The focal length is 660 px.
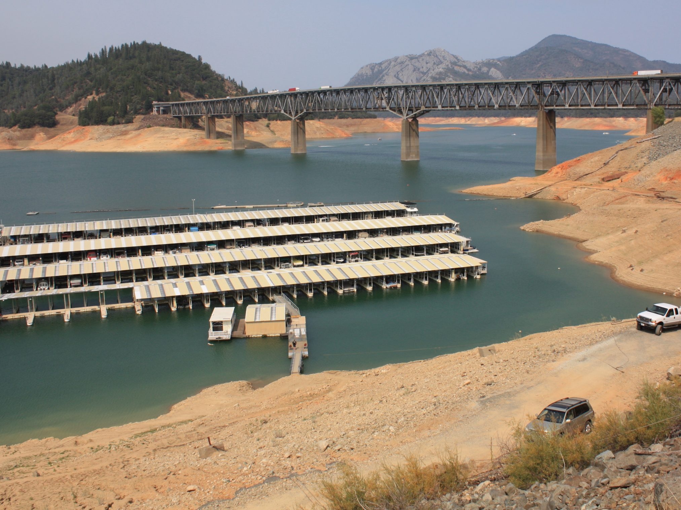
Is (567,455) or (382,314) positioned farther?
(382,314)

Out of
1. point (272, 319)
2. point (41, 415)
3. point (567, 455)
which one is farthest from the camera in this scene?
point (272, 319)

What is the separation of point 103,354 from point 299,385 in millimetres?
15234

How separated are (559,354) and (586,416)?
30.7ft

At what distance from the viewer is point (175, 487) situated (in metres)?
21.1

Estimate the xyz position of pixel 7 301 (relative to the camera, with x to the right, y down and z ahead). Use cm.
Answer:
(-2579, 365, 5238)

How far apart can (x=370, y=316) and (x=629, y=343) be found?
20.7 meters

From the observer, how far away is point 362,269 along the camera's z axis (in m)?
54.6

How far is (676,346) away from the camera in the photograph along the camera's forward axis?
29.7 meters

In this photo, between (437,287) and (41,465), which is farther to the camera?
(437,287)

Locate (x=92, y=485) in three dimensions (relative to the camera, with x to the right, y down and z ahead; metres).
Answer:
(-8.03, 7.48, 21.75)

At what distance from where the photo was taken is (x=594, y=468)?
15585mm

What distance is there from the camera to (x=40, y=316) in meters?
49.1

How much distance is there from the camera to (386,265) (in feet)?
184

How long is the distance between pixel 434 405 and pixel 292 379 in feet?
33.9

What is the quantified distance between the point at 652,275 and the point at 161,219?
4869 centimetres

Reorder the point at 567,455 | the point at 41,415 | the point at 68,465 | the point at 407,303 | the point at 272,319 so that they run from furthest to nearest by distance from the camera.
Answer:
the point at 407,303
the point at 272,319
the point at 41,415
the point at 68,465
the point at 567,455

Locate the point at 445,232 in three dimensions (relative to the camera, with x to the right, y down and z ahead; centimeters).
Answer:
(1051, -222, 6576)

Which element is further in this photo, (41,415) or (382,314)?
(382,314)

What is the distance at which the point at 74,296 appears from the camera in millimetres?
53218

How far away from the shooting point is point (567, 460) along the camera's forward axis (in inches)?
646

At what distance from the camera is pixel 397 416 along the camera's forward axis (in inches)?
992

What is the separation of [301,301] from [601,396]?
2980 cm
